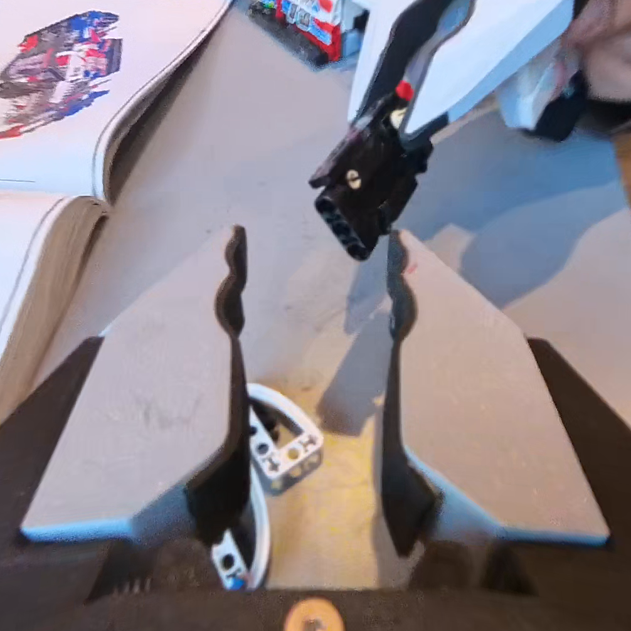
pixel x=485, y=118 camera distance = 29.7 centimetres.
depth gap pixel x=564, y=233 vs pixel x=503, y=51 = 10.2 centimetres.
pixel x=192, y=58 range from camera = 35.2 centimetres.
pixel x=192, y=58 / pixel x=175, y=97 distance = 4.8 centimetres.
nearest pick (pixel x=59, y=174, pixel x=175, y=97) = Pixel x=59, y=174.
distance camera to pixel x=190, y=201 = 27.3 centimetres.
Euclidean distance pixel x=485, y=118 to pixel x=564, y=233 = 9.7 centimetres.
